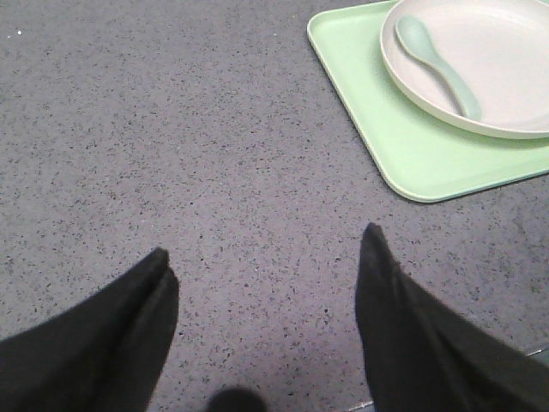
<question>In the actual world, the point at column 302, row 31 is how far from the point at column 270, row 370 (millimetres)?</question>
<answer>~364mm</answer>
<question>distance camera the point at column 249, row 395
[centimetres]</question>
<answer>~27cm</answer>
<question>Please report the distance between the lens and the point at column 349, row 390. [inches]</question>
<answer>~11in</answer>
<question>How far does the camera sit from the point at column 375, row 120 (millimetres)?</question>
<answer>~401mm</answer>
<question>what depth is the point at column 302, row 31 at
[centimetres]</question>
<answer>~48cm</answer>
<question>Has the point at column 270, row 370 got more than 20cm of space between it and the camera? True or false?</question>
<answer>true</answer>
